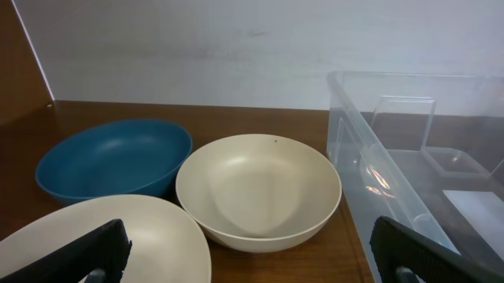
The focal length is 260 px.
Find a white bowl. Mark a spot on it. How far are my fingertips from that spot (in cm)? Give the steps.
Where the fingertips would meet: pixel (250, 232), depth ≈ 9.5 cm
White bowl: pixel (260, 183), depth ≈ 37.4 cm
Forward = object depth - fingertip depth = 37.4 - 9.5 = 27.9 cm
Right of the fingertips ≈ 1.1 cm
Down from the fingertips ≈ 2.7 cm
Straight-line distance = sqrt(forward^2 + right^2 + down^2) = sqrt(27.9^2 + 1.1^2 + 2.7^2) = 28.1 cm
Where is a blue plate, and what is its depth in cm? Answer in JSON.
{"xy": [121, 158], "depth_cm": 42.6}
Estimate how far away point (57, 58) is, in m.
0.601
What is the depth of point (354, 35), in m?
0.532
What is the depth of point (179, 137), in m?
0.417
